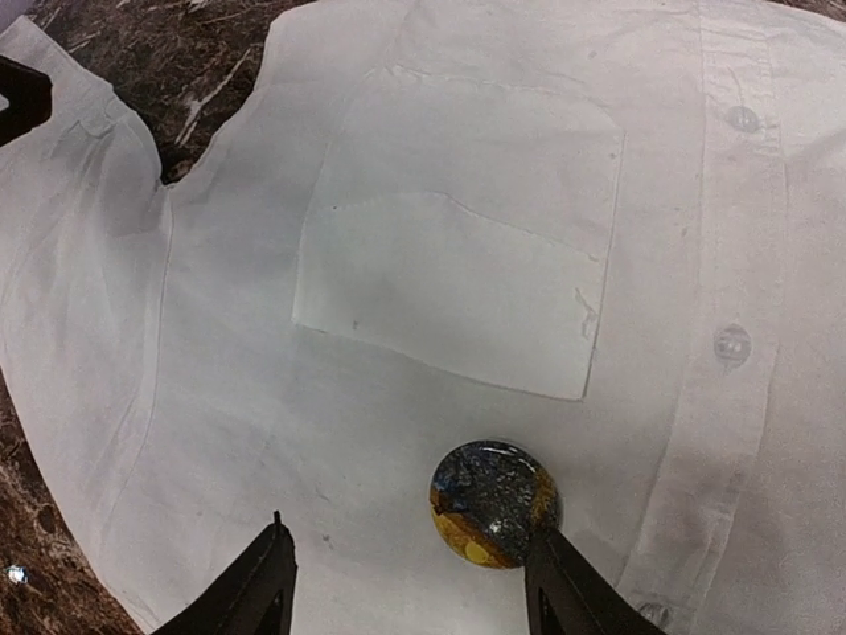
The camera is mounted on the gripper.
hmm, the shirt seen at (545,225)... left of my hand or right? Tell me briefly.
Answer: Measured against the claw, the shirt seen at (545,225) lies right.
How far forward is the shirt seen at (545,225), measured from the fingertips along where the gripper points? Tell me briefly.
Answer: The axial distance from the jaws to the shirt seen at (545,225) is 3.0 in.
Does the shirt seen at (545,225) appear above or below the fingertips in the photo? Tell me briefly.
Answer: In the photo, the shirt seen at (545,225) is above the fingertips.
